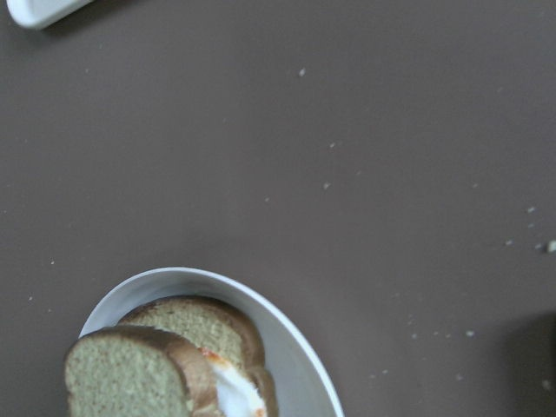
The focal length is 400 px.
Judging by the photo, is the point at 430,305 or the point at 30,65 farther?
the point at 30,65

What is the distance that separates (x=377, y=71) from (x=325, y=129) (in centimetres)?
4.0

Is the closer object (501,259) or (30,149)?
(501,259)

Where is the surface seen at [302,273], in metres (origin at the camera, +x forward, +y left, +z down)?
(0.231, -0.014, 0.038)

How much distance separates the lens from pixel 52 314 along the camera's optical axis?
1.047ft

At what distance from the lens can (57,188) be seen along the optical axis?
31.5cm

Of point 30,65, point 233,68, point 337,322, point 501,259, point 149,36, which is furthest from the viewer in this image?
point 30,65

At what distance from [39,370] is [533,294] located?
356 mm

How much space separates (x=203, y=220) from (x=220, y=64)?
98 millimetres

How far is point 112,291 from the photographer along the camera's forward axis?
0.256 m

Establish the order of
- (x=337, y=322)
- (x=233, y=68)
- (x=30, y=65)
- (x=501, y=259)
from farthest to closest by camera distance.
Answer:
1. (x=30, y=65)
2. (x=233, y=68)
3. (x=337, y=322)
4. (x=501, y=259)

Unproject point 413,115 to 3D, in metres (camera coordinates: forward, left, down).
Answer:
(0.204, -0.068, -0.046)

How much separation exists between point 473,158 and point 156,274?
0.611ft

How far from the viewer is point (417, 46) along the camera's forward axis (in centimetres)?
20.3

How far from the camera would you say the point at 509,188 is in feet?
0.613

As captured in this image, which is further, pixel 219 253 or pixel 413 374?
pixel 219 253

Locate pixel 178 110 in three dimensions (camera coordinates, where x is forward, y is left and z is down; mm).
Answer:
(265, 66, -64)

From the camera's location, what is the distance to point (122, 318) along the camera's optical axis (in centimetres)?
25.9

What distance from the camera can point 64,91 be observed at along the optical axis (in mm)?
310

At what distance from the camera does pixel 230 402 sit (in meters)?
0.216

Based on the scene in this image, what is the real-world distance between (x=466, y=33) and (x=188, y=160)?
173 mm

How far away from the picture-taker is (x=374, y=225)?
0.213 m

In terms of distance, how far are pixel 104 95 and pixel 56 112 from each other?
0.053 metres
